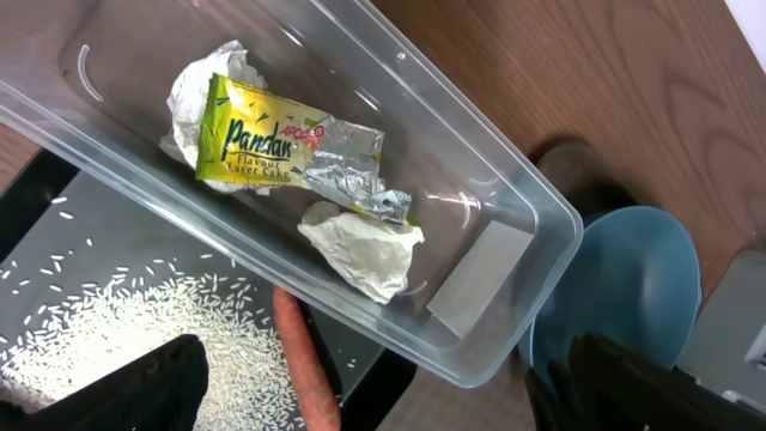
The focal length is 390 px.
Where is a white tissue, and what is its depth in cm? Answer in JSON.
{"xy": [365, 246], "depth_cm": 26.3}
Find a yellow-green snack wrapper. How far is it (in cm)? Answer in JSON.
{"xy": [261, 131], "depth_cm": 22.3}
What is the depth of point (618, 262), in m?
0.39
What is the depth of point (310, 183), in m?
0.25
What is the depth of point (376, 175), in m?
0.26
